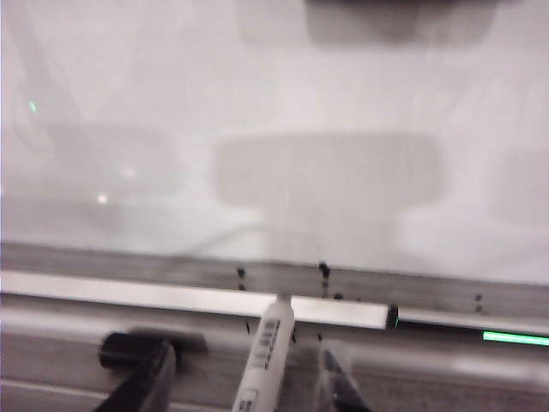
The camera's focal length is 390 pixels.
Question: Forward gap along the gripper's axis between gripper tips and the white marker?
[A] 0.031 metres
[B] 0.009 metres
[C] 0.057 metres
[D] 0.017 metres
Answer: [C]

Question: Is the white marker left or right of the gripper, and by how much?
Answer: right by 0.006 metres

